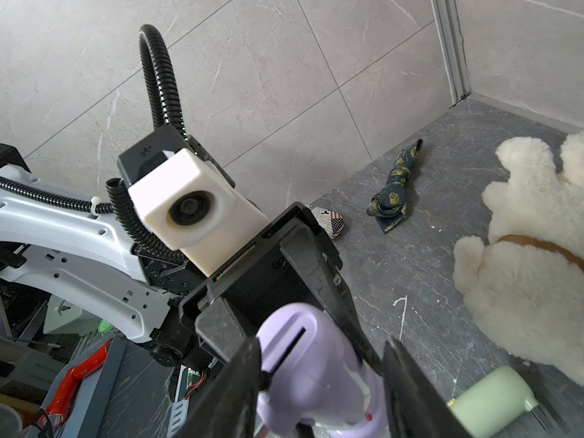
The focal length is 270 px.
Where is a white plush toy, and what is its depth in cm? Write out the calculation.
Location: (578, 219)
Opposite edges: (539, 362), (583, 131)
Size in the image = sqrt((583 - 539)**2 + (362 - 131)**2) = 235 px
Actual size ~ 23.3 cm
Depth = focal length * actual size / size in the image = 270 * 23.3 / 235 = 26.8 cm
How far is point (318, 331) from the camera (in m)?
0.100
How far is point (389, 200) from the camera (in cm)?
51.9
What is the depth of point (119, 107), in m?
0.566
